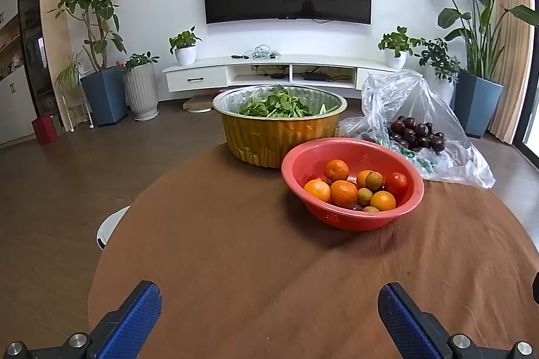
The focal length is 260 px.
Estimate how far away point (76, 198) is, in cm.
124.6
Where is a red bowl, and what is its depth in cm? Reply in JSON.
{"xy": [309, 158], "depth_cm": 39.3}
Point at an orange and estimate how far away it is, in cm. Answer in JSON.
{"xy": [344, 192], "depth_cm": 34.3}
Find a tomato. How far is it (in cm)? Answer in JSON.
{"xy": [396, 183], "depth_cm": 32.8}
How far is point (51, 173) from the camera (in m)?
1.507
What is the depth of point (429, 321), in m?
0.075
